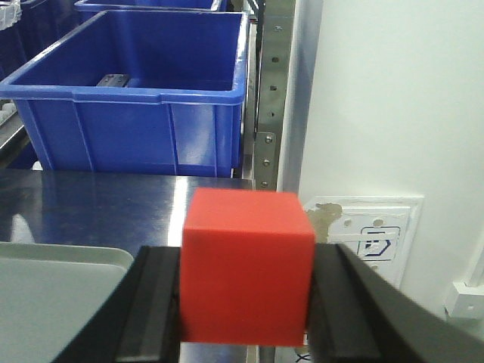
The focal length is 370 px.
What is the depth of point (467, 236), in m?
0.900
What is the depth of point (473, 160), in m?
0.796
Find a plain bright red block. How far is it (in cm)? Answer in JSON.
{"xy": [247, 247], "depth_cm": 9.2}
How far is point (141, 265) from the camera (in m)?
0.101
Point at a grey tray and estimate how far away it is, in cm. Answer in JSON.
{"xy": [54, 286], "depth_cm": 37.6}
